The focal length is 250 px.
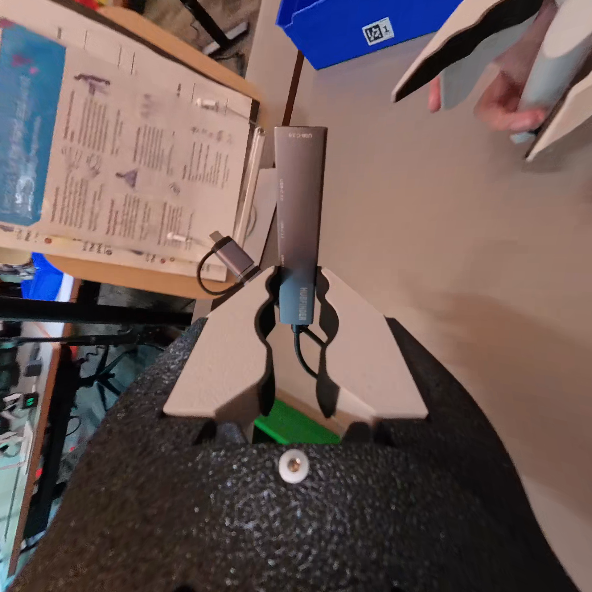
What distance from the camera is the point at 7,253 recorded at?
1098 mm

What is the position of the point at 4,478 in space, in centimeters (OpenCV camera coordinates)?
(-171.8, 107.9, 146.4)

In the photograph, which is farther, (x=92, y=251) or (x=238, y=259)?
(x=92, y=251)

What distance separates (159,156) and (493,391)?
49.5cm

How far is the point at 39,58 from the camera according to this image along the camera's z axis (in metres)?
0.28

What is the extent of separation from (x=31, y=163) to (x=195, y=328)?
14.28 inches

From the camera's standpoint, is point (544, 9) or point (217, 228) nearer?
point (544, 9)

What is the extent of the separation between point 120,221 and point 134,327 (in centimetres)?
211.4

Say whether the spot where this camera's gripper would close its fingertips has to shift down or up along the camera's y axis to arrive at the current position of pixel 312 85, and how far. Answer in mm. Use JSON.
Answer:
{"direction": "up", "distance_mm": 383}

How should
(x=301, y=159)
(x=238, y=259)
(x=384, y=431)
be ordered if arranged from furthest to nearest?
(x=238, y=259) > (x=301, y=159) > (x=384, y=431)

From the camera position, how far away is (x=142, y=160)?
326 millimetres

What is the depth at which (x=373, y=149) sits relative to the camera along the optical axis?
0.38 m

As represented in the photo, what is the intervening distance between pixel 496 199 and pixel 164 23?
4.19m

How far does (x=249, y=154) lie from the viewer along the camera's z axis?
1.247 ft

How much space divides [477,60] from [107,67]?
397mm

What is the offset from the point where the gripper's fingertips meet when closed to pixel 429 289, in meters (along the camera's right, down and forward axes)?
(0.169, 0.006, 0.161)

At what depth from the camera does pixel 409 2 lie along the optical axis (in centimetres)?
31.9

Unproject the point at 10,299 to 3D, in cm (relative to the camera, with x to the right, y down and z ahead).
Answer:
(-59.3, 0.8, 51.5)

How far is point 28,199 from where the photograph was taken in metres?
0.28

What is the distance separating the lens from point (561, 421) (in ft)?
0.77

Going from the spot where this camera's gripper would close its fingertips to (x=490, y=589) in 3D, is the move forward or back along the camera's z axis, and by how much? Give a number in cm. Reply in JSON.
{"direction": "back", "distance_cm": 11.6}

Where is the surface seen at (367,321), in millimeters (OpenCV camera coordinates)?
(27, 10, 94)

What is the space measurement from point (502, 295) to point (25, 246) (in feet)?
1.77

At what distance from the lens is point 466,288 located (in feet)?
0.96

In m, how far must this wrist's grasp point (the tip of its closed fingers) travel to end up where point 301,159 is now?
0.07

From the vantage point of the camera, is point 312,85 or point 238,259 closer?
point 238,259

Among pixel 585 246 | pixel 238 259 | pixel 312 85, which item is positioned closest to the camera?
pixel 238 259
